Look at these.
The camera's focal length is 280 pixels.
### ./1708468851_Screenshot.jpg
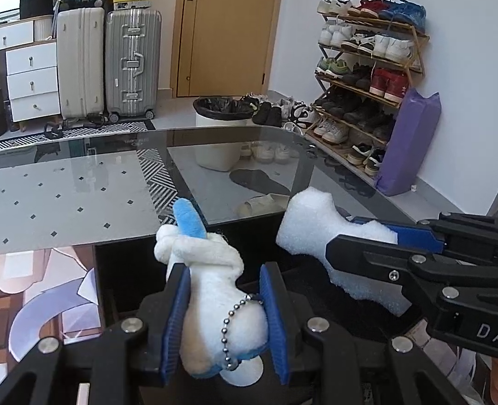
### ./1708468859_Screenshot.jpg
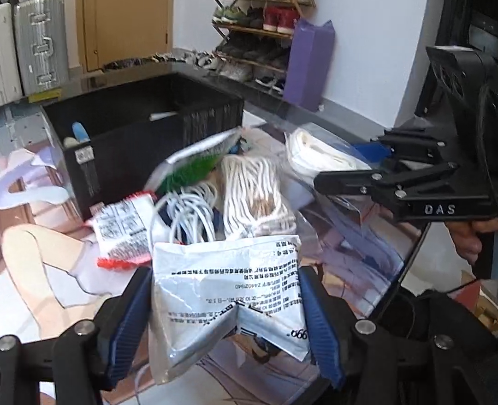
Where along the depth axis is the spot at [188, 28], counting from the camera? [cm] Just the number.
220
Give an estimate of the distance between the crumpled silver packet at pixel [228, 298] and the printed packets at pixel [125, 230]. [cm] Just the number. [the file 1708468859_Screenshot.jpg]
10
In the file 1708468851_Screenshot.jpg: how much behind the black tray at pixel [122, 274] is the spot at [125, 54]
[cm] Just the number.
125
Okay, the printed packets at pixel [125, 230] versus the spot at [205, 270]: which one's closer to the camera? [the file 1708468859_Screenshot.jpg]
spot at [205, 270]
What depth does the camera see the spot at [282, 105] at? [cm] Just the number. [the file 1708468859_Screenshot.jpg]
50
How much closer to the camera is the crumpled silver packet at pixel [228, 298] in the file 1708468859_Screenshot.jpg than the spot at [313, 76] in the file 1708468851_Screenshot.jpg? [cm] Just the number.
194
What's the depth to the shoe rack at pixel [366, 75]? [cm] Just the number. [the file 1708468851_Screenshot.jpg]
143
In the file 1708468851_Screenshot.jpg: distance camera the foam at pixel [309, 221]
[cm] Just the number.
16
